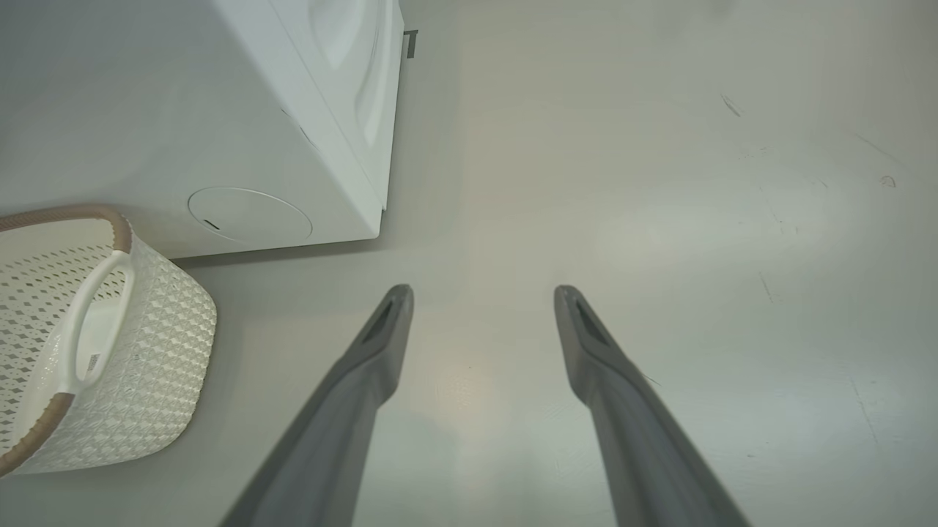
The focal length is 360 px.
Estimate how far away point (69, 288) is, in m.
0.426
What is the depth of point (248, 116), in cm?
25.2
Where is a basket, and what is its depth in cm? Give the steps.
Position in the image: (153, 337)
Opposite edges: (108, 208), (108, 464)
Size in pixels = 464 − 208 = 256 px
Actual size ≈ 22.5 cm
Distance from the camera = focal length × actual size / size in pixels = 360 × 22.5 / 256 = 31.6 cm
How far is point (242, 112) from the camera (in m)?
0.249
